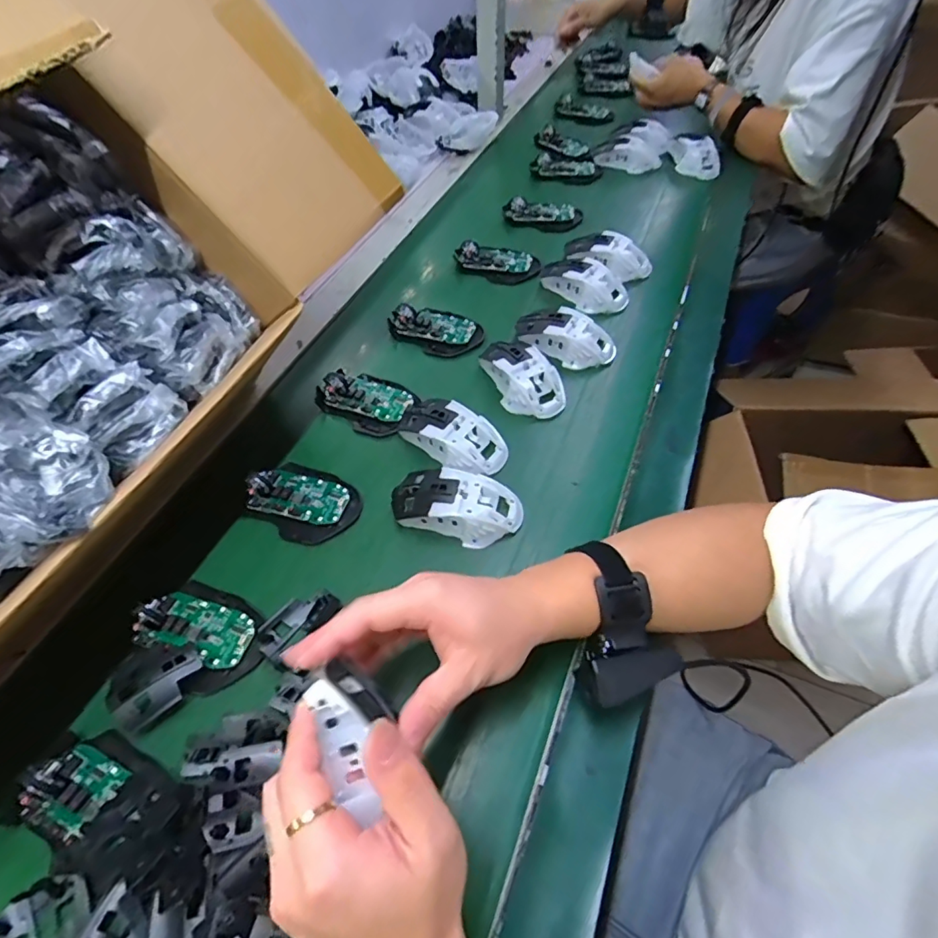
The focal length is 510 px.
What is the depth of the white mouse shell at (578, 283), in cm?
63.8
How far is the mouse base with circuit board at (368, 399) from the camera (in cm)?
55.1
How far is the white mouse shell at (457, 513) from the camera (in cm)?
45.6
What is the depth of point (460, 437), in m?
0.488
